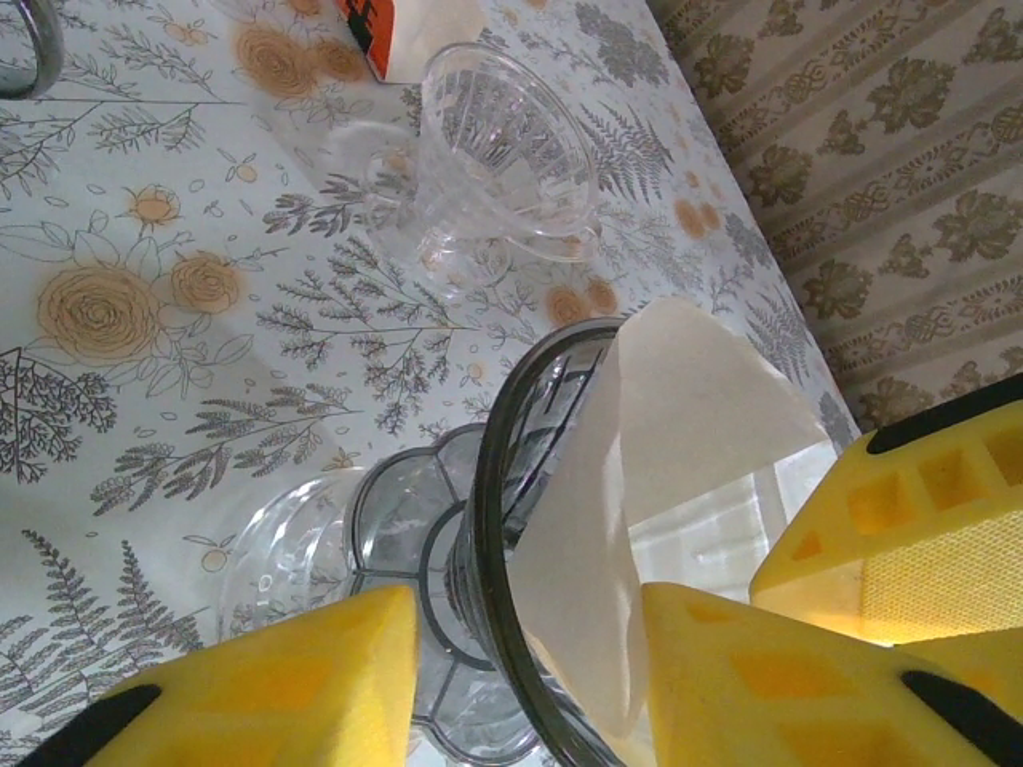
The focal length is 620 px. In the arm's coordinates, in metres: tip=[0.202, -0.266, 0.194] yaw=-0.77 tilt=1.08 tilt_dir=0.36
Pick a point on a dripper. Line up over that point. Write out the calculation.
Dripper: at (496, 545)
Where the gripper would land: (489, 619)
Gap right in the image: about 0.000 m
Gap up in the image: about 0.011 m
Image right, in the arm's axes = (cos(yaw), sin(yaw)) = (cos(-0.77), sin(-0.77)) = (0.718, -0.696)
Image up, in the arm's axes = (-sin(yaw), cos(yaw)) = (0.696, 0.718)
Move = gap right * image right + gap up * image up = 0.000 * (0.718, -0.696) + 0.011 * (0.696, 0.718) = (0.008, 0.008) m
New position = tip + move = (0.202, -0.266) + (0.008, 0.008) = (0.210, -0.258) m
Length of the move = sqrt(0.008^2 + 0.008^2) = 0.011 m
Already lined up (within 0.02 m)? 0.011 < 0.02, so yes
